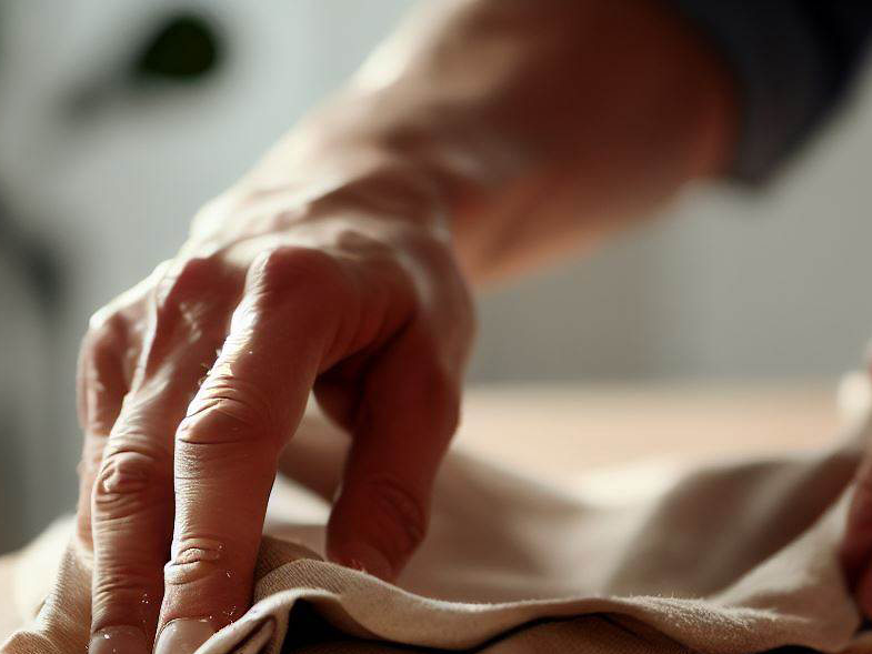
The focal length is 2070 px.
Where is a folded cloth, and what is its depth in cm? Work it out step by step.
Pixel: (493, 589)
Edge pixels: (1, 651), (834, 555)
Apparent size = sqrt((834 - 1)^2 + (651 - 555)^2) = 839 px
True size: about 19.0 cm
Distance from the camera = focal length * true size / apparent size = 2070 * 19.0 / 839 = 46.9 cm
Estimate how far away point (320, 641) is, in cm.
44.4
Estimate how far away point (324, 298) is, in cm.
47.4
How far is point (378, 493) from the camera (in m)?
0.485
